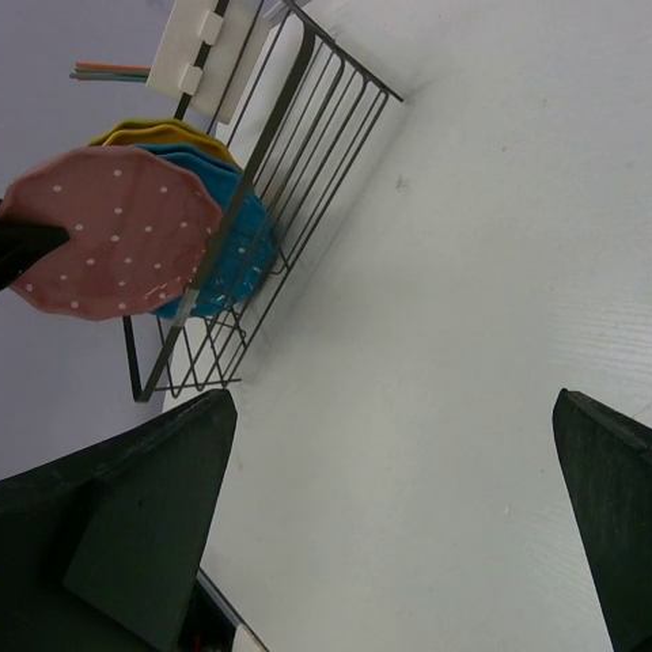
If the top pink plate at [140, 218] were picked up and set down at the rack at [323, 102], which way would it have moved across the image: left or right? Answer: right
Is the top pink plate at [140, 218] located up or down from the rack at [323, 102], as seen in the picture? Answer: down
